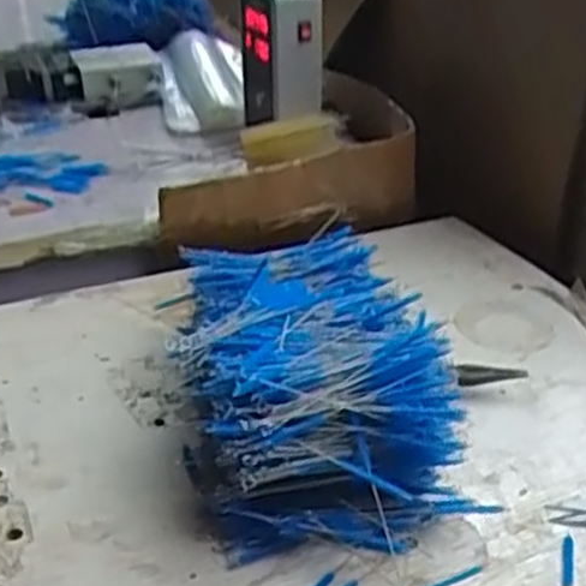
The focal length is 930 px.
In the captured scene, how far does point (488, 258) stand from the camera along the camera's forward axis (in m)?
0.95

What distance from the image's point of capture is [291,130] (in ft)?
3.50

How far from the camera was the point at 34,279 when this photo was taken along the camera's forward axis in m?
0.91

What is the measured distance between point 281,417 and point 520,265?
0.46 meters

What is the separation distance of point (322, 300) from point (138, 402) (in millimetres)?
167

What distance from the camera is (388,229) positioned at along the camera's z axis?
1.05 m

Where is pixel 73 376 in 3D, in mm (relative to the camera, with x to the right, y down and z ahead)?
(-178, 69, 757)

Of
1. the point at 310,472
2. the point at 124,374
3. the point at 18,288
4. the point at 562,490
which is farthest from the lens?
the point at 18,288

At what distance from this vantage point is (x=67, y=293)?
909mm

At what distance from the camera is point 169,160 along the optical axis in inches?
43.50

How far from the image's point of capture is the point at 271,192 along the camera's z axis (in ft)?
3.19

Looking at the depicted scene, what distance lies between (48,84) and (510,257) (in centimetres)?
72.1

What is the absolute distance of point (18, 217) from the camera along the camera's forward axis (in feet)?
3.29

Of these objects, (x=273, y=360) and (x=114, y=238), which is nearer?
(x=273, y=360)

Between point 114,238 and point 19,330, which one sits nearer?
point 19,330

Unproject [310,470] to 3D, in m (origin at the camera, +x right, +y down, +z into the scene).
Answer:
(0.011, 0.109, 0.559)

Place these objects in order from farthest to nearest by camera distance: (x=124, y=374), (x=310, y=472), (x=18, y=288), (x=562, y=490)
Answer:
(x=18, y=288)
(x=124, y=374)
(x=562, y=490)
(x=310, y=472)

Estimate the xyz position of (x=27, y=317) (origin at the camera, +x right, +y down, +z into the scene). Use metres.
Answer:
(-0.245, 0.024, 0.864)

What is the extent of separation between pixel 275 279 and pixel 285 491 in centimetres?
21.6

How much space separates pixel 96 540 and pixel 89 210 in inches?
18.97

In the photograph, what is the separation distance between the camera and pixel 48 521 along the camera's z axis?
603 millimetres

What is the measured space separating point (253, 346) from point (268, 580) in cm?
15.4

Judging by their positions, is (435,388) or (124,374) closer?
(435,388)
